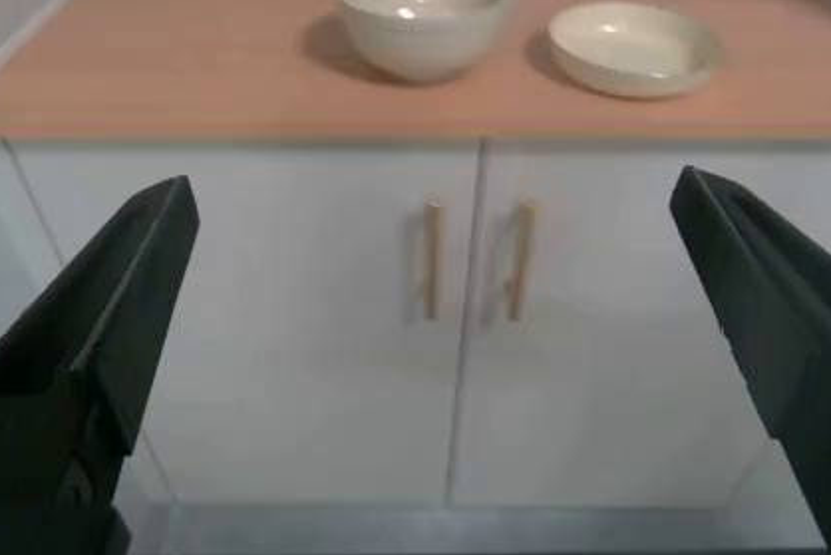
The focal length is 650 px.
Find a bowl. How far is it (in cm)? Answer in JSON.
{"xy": [424, 2], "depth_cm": 56.8}
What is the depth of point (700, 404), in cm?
74.6
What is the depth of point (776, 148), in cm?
50.8
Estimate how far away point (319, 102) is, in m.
0.491
